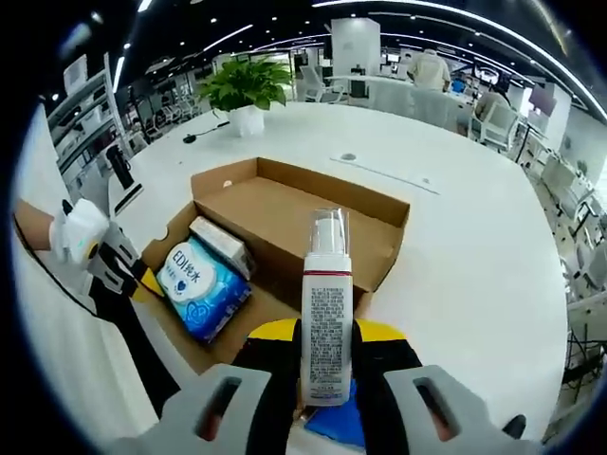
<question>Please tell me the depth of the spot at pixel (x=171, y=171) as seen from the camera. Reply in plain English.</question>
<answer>The depth is 591 mm.</answer>
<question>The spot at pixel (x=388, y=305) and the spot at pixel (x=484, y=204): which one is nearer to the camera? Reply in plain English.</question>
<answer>Pretty sure it's the spot at pixel (x=388, y=305).</answer>
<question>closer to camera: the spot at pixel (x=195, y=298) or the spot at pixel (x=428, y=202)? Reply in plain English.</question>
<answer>The closer one is the spot at pixel (x=195, y=298).</answer>
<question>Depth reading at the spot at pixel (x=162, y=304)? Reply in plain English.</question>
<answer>209 mm from the camera.</answer>
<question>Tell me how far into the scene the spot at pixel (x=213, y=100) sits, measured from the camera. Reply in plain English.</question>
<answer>It's 557 mm away.</answer>
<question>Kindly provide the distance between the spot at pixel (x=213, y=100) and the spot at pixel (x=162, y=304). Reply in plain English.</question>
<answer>Estimated: 709 mm.</answer>
